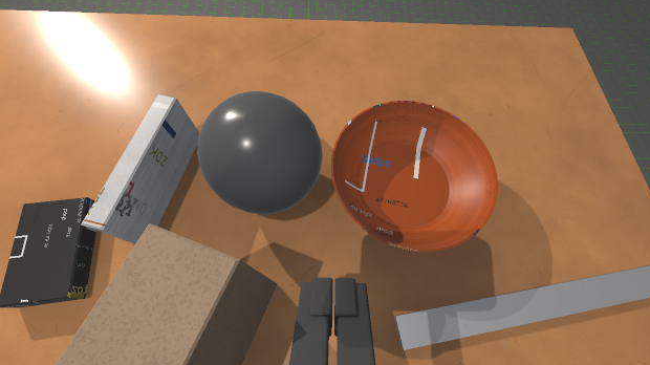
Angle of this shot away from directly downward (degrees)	26°
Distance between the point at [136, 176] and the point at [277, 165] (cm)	7.9 centimeters
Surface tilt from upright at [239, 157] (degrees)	54°
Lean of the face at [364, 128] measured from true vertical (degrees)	40°
